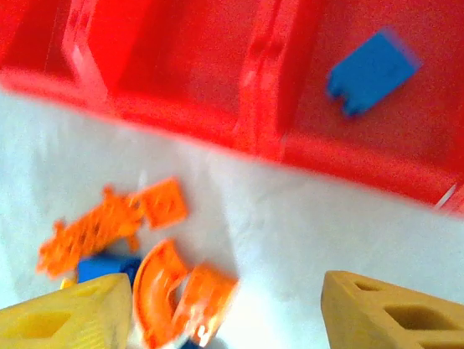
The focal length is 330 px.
Suppose the blue lego seen at x=378, y=68 gets bumped leftward in the photo. Does that move it toward the centre?
yes
To retreat from the blue lego seen at x=378, y=68, should a gripper at the image's centre head right or left in the picture?
left
